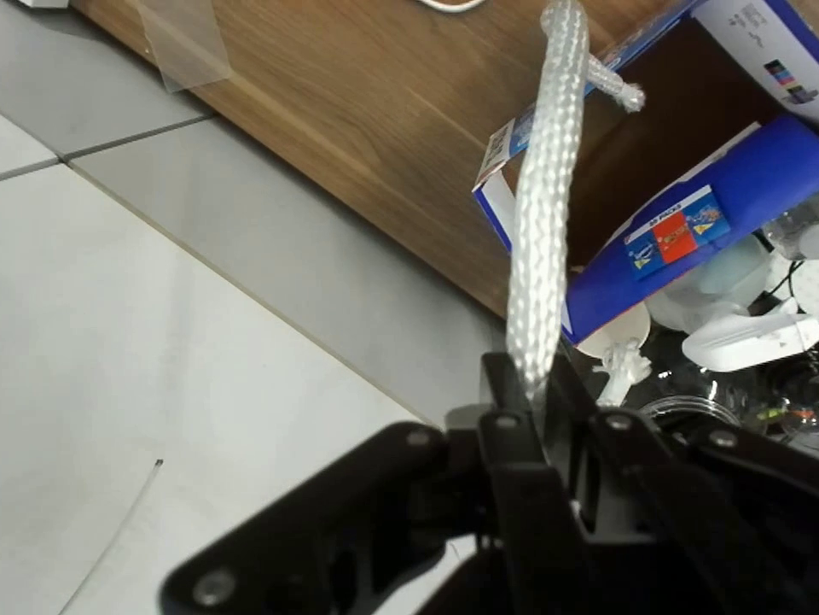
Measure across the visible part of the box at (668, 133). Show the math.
Real size ≈ 16.8 cm
Endpoints: (615, 48), (736, 240)
Size in pixels = sqrt((736 - 615)^2 + (240 - 48)^2) = 227 px
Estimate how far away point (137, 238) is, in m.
0.549
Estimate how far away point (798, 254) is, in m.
0.524
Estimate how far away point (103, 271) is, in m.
0.497
